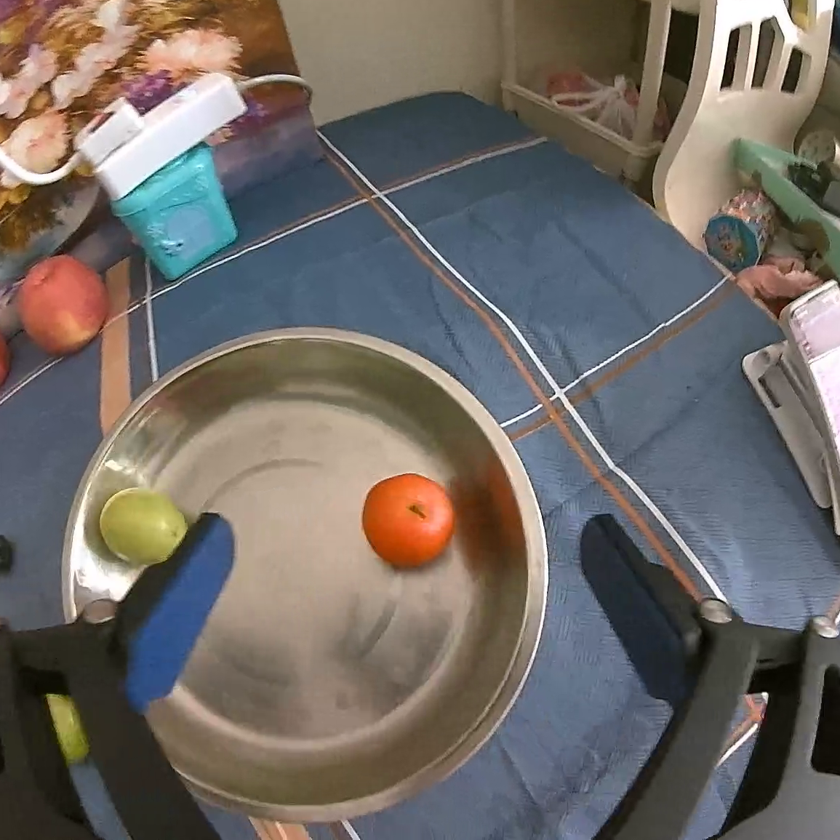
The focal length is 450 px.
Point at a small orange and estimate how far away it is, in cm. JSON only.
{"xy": [407, 516], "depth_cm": 17.1}
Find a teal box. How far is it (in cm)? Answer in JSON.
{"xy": [177, 214], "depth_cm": 27.1}
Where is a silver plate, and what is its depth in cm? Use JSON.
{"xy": [339, 681], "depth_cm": 16.5}
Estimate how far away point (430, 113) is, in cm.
41.1
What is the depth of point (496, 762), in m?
0.14
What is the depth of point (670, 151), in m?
0.26
